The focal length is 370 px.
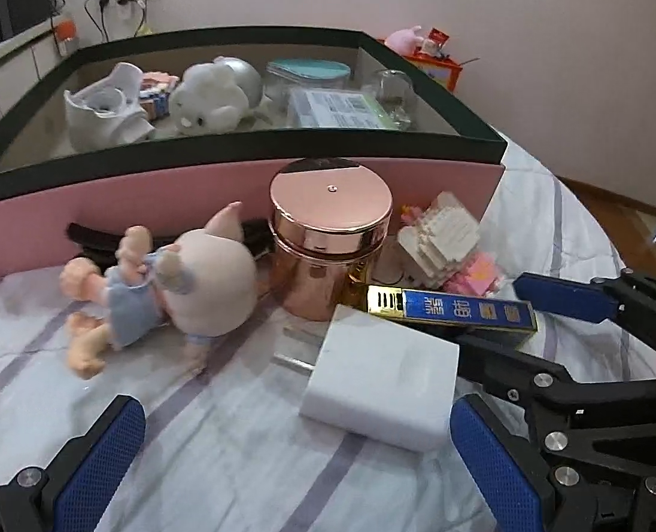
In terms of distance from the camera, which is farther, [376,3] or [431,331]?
[376,3]

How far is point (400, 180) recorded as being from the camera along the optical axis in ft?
0.539

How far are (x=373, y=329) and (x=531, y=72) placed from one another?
1.760 metres

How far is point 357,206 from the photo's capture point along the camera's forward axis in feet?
0.419

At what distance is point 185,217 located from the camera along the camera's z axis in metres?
0.148

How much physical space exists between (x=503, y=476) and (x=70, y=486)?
0.101m

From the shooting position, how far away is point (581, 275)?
195 millimetres

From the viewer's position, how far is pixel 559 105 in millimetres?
1443

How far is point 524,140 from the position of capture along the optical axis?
5.228ft

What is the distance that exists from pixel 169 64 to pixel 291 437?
1.069 feet

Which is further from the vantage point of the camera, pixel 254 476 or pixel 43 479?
pixel 254 476

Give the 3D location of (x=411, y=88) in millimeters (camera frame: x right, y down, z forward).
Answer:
(62, -127, 239)

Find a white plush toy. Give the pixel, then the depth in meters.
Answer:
(207, 98), 0.202 meters

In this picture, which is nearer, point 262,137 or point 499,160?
point 262,137

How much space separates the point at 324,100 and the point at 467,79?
57.51 inches

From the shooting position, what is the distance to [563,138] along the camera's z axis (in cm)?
158.6

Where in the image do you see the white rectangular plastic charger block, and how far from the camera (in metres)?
(384,376), 0.115 metres

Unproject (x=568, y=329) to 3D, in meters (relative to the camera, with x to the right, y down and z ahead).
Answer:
(0.128, 0.030, 0.163)

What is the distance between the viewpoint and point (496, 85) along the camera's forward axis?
4.499ft
